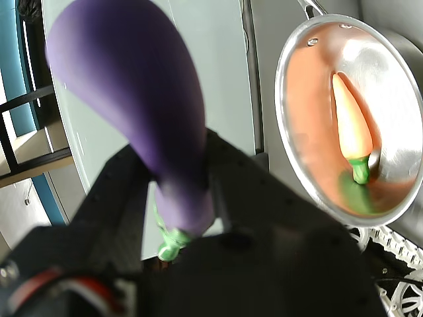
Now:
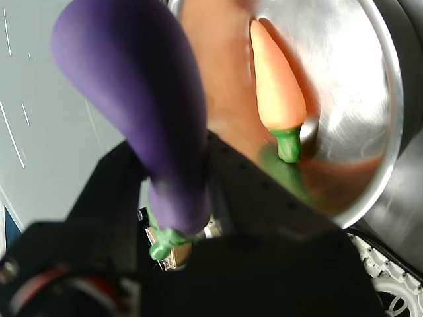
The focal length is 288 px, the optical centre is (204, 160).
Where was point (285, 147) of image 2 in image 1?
[359, 172]
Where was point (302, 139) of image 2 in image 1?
[370, 166]
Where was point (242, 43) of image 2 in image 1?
[326, 92]
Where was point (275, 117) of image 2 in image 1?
[352, 150]
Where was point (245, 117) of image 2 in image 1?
[328, 150]
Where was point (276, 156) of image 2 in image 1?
[352, 179]
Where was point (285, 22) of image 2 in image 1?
[356, 77]
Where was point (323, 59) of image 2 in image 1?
[383, 105]
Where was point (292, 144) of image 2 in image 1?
[363, 169]
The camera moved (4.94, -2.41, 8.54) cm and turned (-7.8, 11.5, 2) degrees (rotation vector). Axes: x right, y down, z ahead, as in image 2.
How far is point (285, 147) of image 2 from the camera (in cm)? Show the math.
In image 1: (359, 172)
Lens distortion: too large to triangulate
Estimated depth ≈ 25.5 cm
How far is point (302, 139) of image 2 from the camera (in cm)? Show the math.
In image 1: (370, 166)
Lens distortion: too large to triangulate
Estimated depth ≈ 25.8 cm
